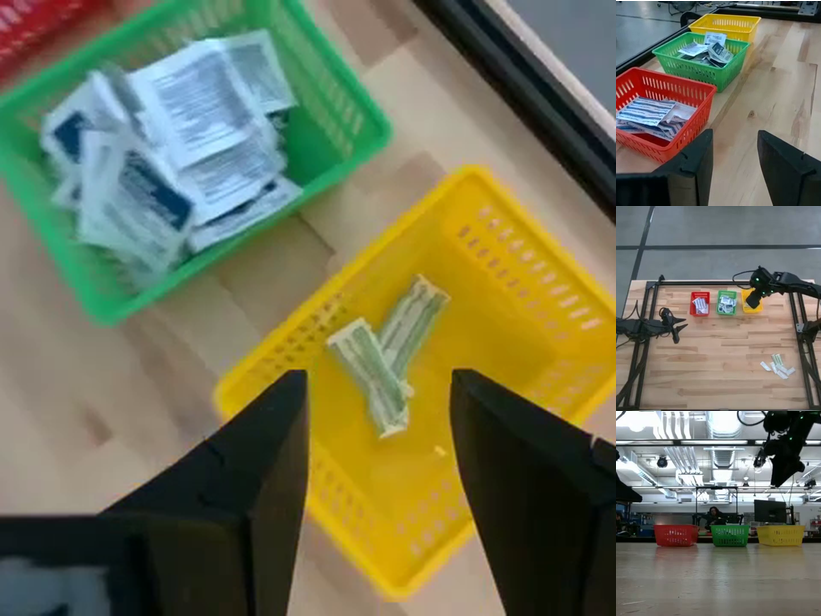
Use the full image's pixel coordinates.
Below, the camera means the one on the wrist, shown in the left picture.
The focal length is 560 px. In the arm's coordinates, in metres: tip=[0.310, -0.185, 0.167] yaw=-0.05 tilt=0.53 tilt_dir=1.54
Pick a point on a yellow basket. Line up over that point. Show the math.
Yellow basket: pixel (480, 345)
Where the gripper would land: (365, 405)
Gap right in the picture ≈ 0.060 m
Gap up in the picture ≈ 0.031 m
Picture right, in the arm's axes = (cos(yaw), sin(yaw)) = (cos(-0.05), sin(-0.05)) = (0.999, -0.050)
Picture up, in the arm's axes = (-sin(yaw), cos(yaw)) = (0.050, 0.999)
Move = gap right × picture right + gap up × picture up = 0.060 × (0.999, -0.050) + 0.031 × (0.050, 0.999) = (0.061, 0.028) m
Target = tip + move = (0.310, -0.185) + (0.061, 0.028) = (0.371, -0.157) m
Distance to move = √(0.061² + 0.028²) = 0.067 m
Lined up before the move (within 0.02 m)? 0.067 ≥ 0.02, so no
